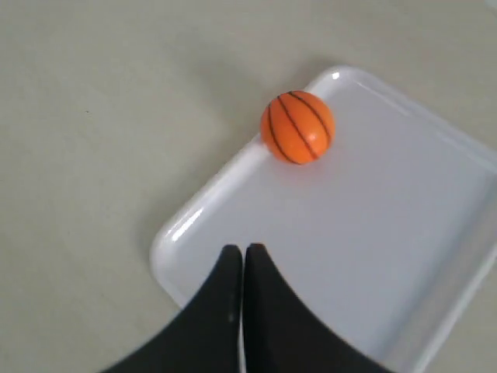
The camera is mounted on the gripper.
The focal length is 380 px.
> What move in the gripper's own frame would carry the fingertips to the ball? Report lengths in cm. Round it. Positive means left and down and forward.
(-4, 0, 17)
